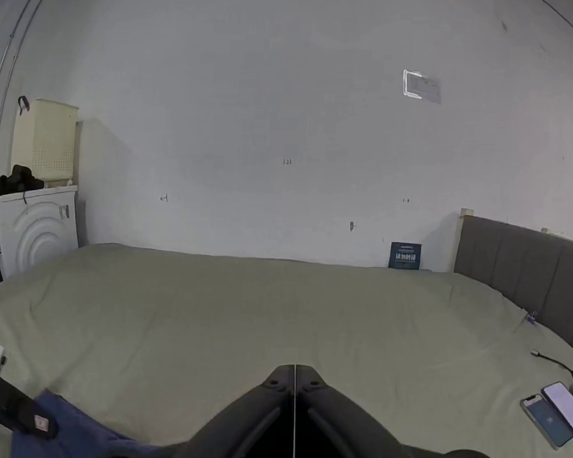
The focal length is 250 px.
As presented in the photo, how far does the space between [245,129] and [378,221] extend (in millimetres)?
799

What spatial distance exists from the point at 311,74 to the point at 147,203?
1.08 metres

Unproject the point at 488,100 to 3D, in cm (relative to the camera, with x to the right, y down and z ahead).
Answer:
(115.8, -80.1, 102.6)

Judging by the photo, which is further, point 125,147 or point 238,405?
point 125,147

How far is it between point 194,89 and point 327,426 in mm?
1433

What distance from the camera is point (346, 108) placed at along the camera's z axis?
1119 millimetres

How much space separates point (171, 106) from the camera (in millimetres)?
1162

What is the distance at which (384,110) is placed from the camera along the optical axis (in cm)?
110.5

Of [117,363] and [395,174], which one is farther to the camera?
[395,174]

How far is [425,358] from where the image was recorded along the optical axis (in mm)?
432

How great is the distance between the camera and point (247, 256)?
124.7 cm

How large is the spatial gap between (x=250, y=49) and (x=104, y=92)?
946 mm

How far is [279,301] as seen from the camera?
2.301 ft

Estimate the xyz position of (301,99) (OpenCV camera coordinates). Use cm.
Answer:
(6.8, -63.6, 112.4)

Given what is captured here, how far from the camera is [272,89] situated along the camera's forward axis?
112.5 centimetres

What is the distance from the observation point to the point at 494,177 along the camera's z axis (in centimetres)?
109.1

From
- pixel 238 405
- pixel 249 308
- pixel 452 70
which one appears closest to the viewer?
pixel 238 405

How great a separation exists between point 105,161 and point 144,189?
36.2 centimetres

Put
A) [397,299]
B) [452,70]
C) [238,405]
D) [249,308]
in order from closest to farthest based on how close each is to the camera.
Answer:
1. [238,405]
2. [249,308]
3. [397,299]
4. [452,70]

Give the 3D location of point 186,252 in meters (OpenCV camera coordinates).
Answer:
(-0.536, 0.117, 1.266)

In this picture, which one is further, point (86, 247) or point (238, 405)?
point (86, 247)

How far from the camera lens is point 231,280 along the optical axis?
33.43 inches

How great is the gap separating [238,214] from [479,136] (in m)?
1.40
